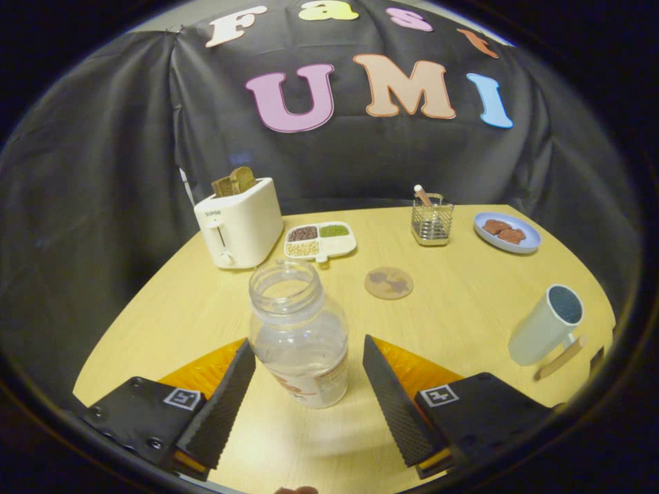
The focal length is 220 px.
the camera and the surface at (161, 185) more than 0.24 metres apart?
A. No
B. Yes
B
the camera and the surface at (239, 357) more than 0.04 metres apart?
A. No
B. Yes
B
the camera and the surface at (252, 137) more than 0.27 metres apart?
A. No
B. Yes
B
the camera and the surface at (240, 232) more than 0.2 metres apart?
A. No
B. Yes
B
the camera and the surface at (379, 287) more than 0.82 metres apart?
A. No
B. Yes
A
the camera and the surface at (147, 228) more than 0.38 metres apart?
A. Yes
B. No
A
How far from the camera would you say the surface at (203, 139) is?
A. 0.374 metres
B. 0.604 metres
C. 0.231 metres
B
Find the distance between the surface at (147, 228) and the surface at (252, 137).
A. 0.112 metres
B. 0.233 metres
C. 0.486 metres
C
